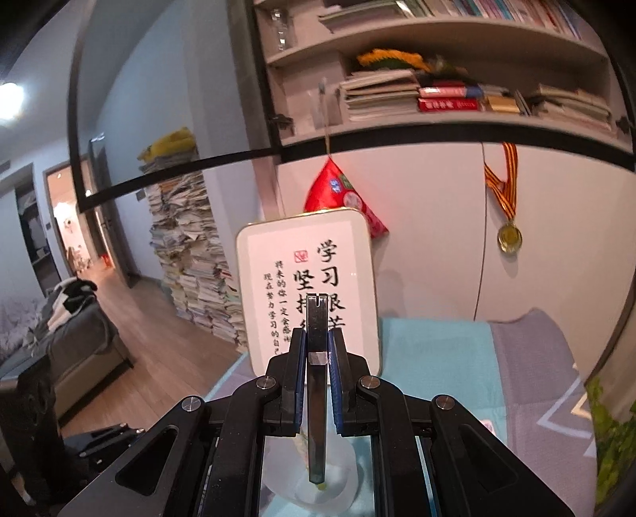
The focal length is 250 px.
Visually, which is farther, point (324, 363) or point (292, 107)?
point (292, 107)

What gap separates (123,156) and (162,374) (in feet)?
3.794

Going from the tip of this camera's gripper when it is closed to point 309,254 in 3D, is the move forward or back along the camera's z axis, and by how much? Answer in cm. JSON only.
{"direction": "forward", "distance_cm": 19.4}

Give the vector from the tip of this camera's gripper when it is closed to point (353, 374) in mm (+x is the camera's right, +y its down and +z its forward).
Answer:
(13, 1, -45)

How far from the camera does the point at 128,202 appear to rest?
2.064 metres

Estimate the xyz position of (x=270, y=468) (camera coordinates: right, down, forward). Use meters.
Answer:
(-0.053, 0.229, 0.214)

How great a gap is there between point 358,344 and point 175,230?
1.144 metres

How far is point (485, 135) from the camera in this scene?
355 millimetres

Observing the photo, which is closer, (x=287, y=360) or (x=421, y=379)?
(x=287, y=360)

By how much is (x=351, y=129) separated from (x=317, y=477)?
598mm

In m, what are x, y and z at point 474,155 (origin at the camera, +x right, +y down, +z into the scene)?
(0.317, -0.236, 0.377)

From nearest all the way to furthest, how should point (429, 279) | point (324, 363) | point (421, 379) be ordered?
point (324, 363) < point (421, 379) < point (429, 279)

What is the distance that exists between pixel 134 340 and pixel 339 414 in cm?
197.8

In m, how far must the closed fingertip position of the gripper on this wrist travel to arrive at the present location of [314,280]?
0.195

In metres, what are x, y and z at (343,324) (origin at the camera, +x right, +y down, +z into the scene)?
(0.036, 0.069, 0.316)

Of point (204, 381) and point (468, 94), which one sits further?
point (204, 381)

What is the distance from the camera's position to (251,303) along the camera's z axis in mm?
342

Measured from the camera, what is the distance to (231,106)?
1.664ft

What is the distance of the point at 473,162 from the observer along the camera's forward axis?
38.4 cm

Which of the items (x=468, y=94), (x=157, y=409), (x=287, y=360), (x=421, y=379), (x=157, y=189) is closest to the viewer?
(x=287, y=360)

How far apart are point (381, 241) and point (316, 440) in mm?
508

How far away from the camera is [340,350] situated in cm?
9.9

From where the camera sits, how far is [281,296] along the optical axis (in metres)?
0.332

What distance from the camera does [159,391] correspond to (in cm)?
95.7

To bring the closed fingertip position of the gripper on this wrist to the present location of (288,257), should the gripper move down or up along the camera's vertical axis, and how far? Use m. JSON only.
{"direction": "up", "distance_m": 0.057}

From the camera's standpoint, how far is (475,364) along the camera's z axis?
288 mm

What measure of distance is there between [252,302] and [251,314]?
1.7 cm
